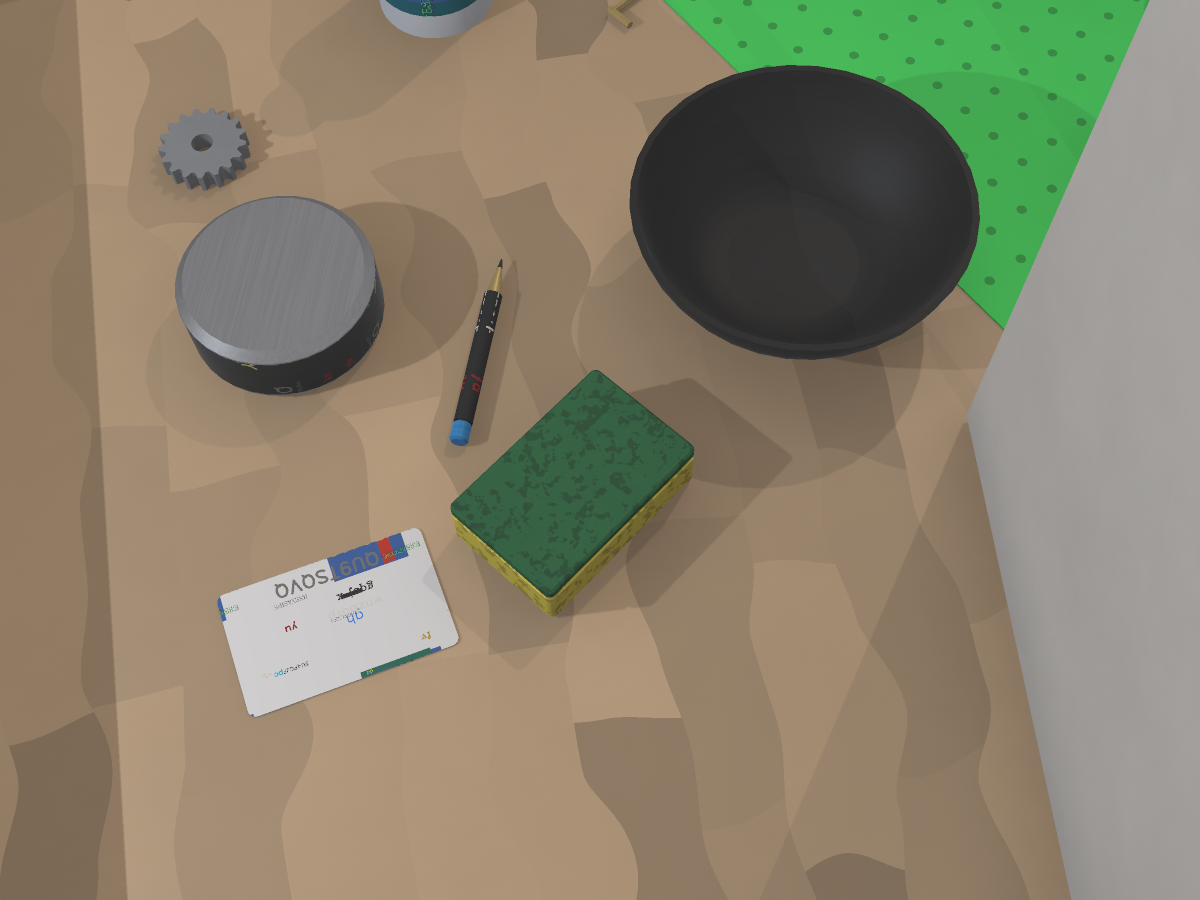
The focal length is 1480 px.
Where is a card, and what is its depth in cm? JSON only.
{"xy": [336, 622], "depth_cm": 58.9}
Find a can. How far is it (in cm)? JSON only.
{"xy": [280, 295], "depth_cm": 61.8}
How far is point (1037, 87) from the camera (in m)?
0.705
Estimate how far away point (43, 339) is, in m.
0.651
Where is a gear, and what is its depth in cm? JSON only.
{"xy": [209, 161], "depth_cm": 68.2}
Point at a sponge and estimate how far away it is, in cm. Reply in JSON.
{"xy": [573, 491], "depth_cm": 58.3}
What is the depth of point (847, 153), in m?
0.667
